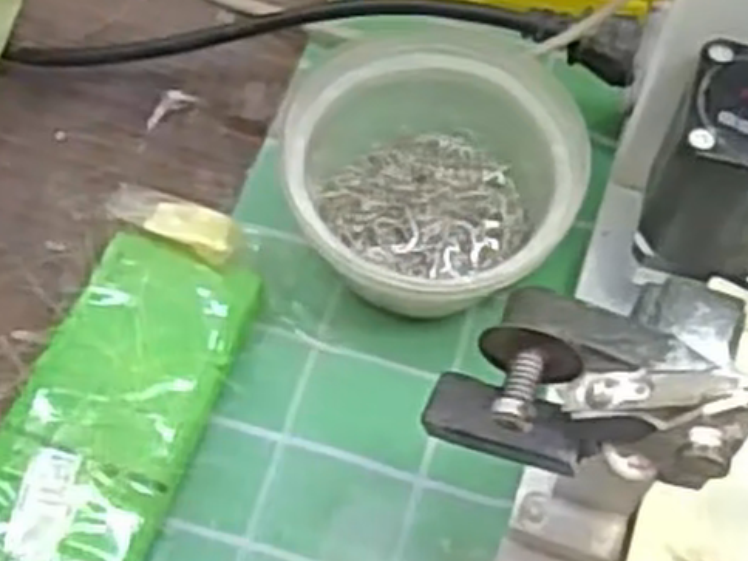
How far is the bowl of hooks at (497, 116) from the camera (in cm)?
41.1
